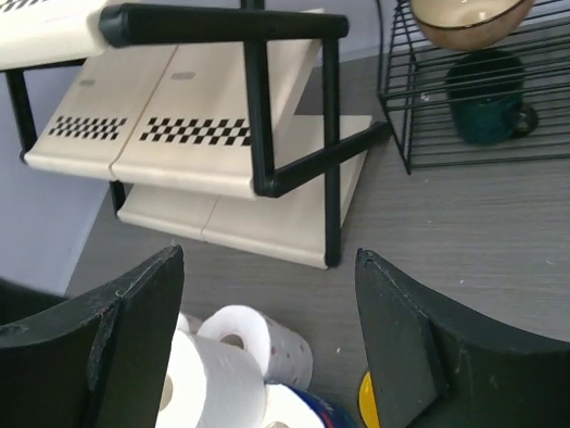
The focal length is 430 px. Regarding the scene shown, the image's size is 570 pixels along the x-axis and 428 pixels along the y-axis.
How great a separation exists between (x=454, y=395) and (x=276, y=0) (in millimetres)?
789

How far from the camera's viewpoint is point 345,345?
1.771 feet

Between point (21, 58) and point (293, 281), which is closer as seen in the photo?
point (21, 58)

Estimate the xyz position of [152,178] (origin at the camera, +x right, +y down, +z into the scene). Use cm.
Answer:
(-15.8, -4.2, 50.2)

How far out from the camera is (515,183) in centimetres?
54.1

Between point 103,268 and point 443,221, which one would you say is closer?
point 443,221

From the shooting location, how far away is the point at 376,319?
119mm

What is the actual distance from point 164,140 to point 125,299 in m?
0.45

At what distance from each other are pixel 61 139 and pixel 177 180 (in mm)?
284

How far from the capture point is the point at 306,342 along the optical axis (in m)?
0.56

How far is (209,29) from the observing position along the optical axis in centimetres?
30.7

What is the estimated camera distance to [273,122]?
0.45m

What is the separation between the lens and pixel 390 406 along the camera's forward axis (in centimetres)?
10.6

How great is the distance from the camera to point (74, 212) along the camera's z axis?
927 mm

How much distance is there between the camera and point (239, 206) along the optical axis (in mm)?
690

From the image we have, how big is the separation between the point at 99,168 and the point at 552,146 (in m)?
0.58

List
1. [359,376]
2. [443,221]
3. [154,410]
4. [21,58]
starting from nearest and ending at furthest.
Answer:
1. [154,410]
2. [21,58]
3. [359,376]
4. [443,221]

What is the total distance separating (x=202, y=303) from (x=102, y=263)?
0.27m

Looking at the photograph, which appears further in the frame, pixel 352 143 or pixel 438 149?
pixel 438 149

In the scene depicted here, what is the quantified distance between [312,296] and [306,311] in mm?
22

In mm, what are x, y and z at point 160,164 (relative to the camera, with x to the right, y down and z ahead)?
(-148, -58, 498)

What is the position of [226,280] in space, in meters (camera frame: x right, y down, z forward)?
(-0.092, 0.104, 0.666)

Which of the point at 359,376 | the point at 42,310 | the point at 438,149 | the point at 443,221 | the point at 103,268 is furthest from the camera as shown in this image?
the point at 103,268
